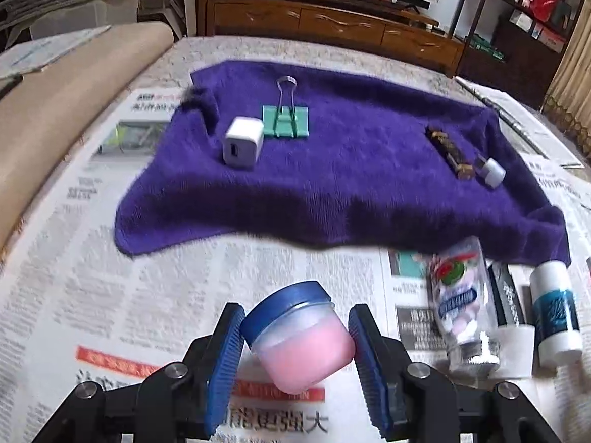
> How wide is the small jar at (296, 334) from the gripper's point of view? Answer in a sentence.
That'd be about 1.3 inches.
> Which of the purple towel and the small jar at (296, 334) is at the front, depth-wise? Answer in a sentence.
Pretty sure it's the small jar.
